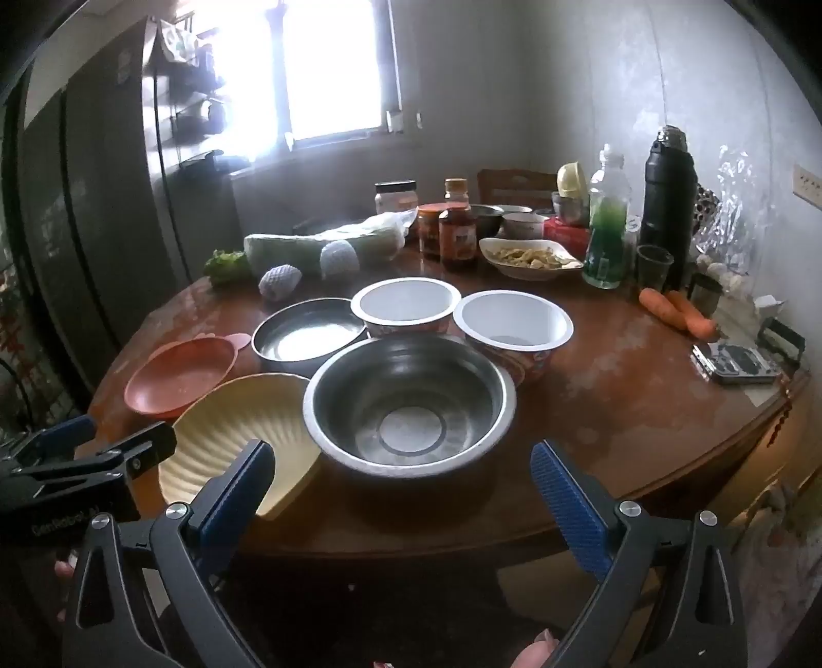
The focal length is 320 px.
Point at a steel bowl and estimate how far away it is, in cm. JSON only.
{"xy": [409, 406], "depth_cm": 26.0}
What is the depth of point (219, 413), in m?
0.244
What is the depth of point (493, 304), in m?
0.310
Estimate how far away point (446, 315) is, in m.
0.277
